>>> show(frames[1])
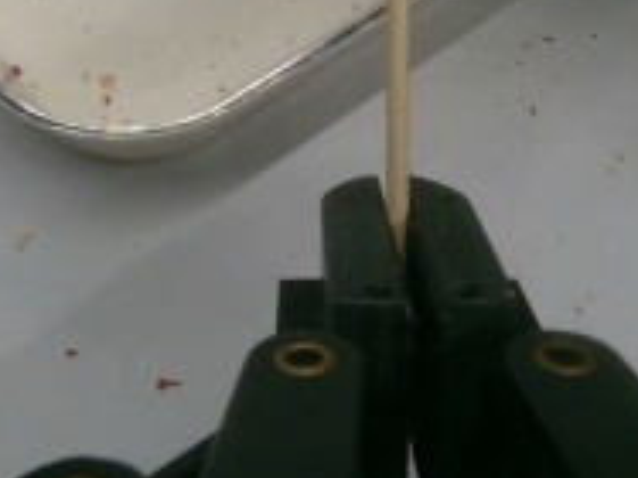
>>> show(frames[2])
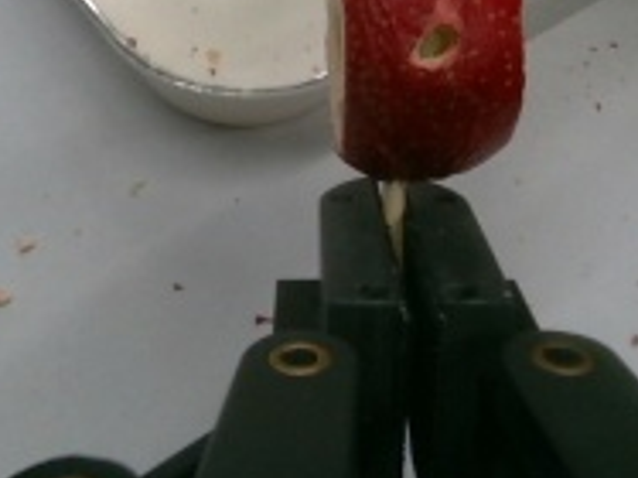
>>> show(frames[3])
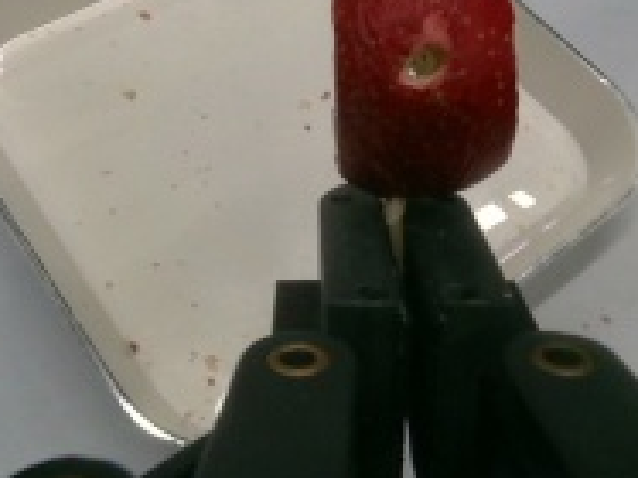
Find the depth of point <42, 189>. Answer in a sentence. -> It's about 7.3 inches away.
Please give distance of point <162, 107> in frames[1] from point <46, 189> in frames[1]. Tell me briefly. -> Around 1.1 inches, point to point.
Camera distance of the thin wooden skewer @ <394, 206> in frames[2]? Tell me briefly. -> About 3.6 inches.
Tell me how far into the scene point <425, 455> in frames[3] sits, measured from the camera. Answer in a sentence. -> It's 3.2 inches away.
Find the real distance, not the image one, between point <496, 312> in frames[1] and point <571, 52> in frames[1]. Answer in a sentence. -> I'd say 4.4 inches.
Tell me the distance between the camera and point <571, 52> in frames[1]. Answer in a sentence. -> Its depth is about 6.6 inches.
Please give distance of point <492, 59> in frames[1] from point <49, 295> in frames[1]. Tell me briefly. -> About 4.1 inches, straight-line.
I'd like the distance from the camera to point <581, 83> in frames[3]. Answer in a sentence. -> Its depth is about 8.1 inches.
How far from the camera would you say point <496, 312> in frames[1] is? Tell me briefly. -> Around 2.9 inches.
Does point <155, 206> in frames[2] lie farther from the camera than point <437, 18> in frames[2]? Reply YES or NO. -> YES
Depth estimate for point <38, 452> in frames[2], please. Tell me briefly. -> Looks like 4.7 inches.
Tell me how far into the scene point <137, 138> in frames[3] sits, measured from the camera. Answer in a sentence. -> It's roughly 7.7 inches from the lens.
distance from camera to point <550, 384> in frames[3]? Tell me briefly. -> Maybe 2.6 inches.
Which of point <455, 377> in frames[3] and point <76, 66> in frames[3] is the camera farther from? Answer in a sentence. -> The farther one is point <76, 66> in frames[3].
